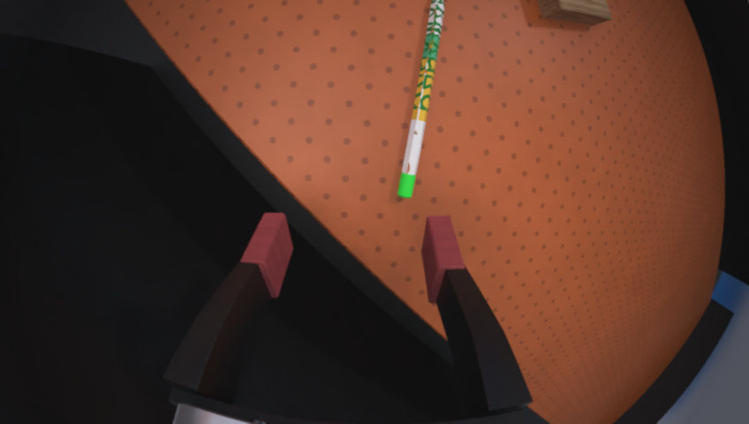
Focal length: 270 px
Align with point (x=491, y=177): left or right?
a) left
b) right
b) right

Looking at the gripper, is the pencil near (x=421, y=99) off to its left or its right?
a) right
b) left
a) right

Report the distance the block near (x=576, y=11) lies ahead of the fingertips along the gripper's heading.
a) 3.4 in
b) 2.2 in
a) 3.4 in

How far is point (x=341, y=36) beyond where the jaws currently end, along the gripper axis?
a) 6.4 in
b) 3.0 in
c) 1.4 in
b) 3.0 in

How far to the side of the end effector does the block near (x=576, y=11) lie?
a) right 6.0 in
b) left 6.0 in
a) right 6.0 in

